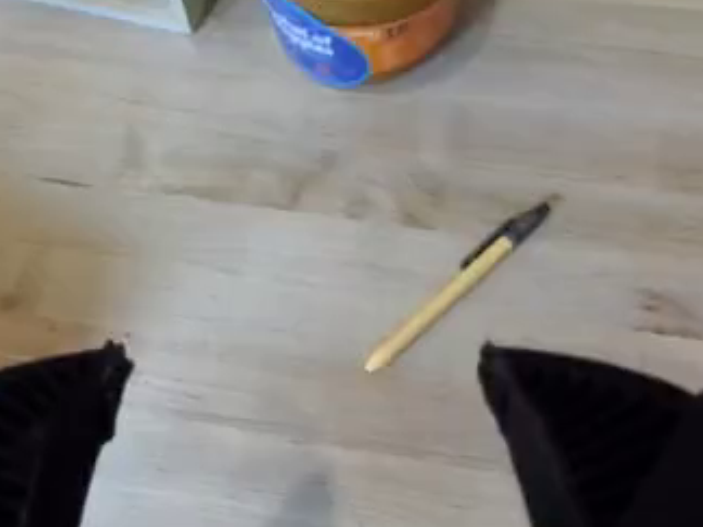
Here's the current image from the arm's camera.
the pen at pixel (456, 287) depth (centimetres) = 46.0
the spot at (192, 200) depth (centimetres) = 49.2
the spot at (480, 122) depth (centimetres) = 50.9
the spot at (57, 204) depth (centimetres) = 49.3
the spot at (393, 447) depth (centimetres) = 43.1
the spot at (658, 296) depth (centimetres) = 46.2
